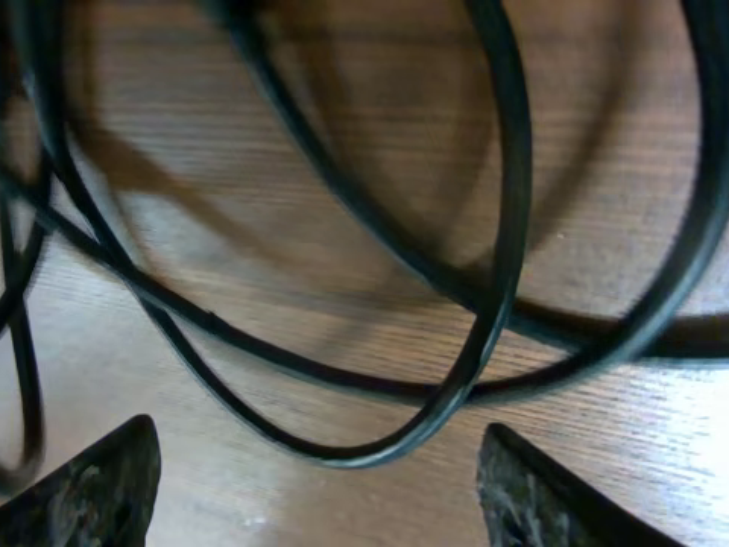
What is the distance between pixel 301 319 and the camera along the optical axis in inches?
5.56

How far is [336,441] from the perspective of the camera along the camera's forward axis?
16.0 centimetres

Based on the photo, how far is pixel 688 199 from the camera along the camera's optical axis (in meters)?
0.099

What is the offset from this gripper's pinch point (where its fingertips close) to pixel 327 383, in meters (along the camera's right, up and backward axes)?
(-0.003, 0.001, -0.055)

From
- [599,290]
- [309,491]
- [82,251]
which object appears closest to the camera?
[599,290]

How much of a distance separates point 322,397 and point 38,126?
0.119 metres

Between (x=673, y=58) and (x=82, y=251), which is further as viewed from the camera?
(x=82, y=251)

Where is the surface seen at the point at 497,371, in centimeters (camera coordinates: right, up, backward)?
(3.4, -2.5, -12.9)

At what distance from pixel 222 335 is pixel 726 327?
0.129 m

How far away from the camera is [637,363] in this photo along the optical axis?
11.7 centimetres

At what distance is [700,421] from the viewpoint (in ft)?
0.390

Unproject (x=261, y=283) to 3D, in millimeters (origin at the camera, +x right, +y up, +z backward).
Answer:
(-30, -3, -140)

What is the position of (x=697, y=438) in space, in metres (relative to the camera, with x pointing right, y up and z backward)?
(0.077, -0.038, -0.121)

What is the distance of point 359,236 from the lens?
0.124 m

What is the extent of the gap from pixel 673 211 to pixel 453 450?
0.085 meters

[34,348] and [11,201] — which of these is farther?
[34,348]

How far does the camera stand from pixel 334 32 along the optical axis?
10.3 centimetres

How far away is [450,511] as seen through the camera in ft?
0.518

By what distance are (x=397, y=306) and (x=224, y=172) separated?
57 millimetres

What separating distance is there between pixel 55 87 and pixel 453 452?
6.07 inches

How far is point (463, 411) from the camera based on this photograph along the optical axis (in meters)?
0.138

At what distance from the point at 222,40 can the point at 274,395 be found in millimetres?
106

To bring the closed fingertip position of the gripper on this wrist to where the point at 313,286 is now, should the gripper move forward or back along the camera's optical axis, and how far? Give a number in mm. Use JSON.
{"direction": "forward", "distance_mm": 40}

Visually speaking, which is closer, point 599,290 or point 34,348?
point 599,290

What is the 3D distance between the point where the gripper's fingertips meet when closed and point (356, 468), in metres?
0.075

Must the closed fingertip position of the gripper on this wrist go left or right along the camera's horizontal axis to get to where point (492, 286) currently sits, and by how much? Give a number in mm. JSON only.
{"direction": "right", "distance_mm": 38}

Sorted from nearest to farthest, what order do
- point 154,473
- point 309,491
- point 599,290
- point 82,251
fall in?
point 154,473 < point 599,290 < point 82,251 < point 309,491
